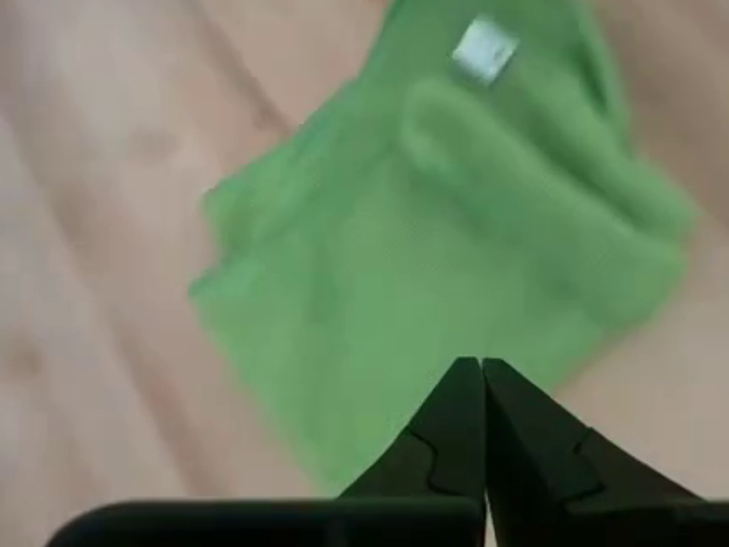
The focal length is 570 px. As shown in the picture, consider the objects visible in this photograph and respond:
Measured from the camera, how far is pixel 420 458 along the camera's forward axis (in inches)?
2.59

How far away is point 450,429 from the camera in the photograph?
73mm

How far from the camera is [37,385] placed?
320 mm

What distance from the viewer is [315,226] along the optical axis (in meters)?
0.26

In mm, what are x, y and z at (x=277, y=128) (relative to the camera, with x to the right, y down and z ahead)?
(-42, -71, 285)

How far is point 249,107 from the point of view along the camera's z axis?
294mm

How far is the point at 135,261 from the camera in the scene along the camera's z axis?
1.006 feet

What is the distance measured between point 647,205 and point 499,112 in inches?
2.79

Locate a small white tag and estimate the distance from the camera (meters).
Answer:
(486, 46), 0.236 meters

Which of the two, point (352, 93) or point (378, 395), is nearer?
point (378, 395)

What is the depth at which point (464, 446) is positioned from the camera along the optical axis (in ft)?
0.22

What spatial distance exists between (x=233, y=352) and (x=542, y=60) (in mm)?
184

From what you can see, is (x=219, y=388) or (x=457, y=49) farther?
(x=219, y=388)

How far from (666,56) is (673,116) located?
0.085 feet

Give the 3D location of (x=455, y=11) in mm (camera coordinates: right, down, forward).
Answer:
(41, -116, 248)

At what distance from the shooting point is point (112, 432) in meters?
0.29

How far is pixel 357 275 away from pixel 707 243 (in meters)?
0.14

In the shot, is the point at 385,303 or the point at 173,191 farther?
the point at 173,191
